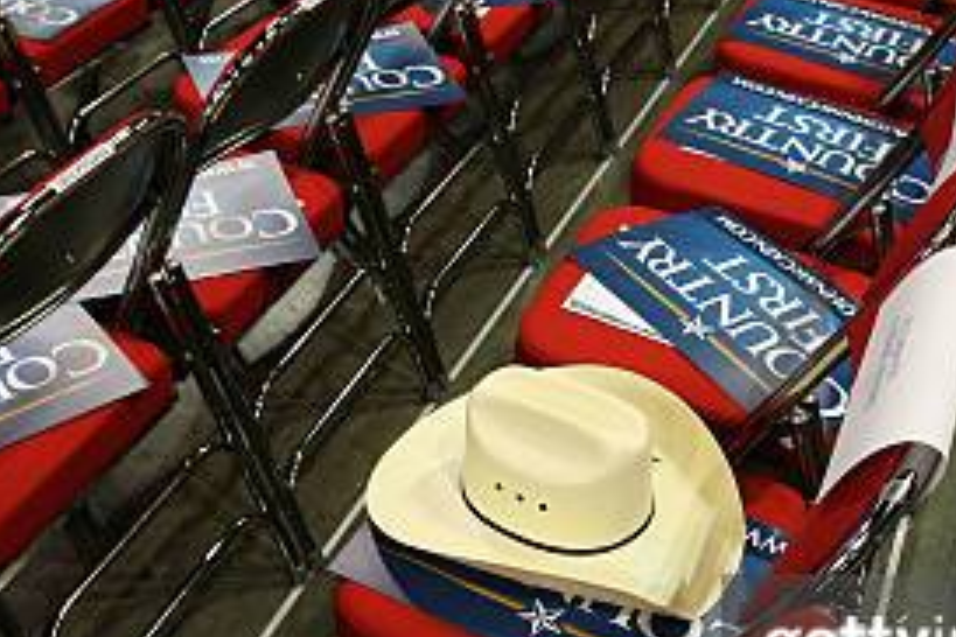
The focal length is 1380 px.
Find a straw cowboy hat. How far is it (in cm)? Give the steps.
Location: (569, 488)
Edge pixels: (383, 456), (744, 519)
Size in pixels = sqrt((744 - 383)^2 + (519 - 456)^2) = 366 px
Real size: about 34.2 cm
Depth = focal length * real size / size in pixels = 1380 * 34.2 / 366 = 129.0 cm
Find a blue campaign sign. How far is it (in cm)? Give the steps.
Location: (583, 621)
Edge pixels: (348, 575), (740, 628)
Size in pixels = sqrt((740 - 348)^2 + (628 - 575)^2) = 396 px
Real size: about 36.3 cm
Depth = focal length * real size / size in pixels = 1380 * 36.3 / 396 = 126.5 cm
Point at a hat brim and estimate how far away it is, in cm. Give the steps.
Location: (607, 575)
Edge pixels: (365, 491), (744, 526)
Size in pixels = sqrt((744 - 365)^2 + (526 - 491)^2) = 381 px
Real size: about 36.3 cm
Depth = focal length * real size / size in pixels = 1380 * 36.3 / 381 = 131.5 cm
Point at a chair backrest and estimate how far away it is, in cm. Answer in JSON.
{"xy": [47, 250], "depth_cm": 124.8}
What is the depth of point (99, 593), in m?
1.85
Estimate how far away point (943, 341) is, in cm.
101.3
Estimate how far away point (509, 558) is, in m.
1.28
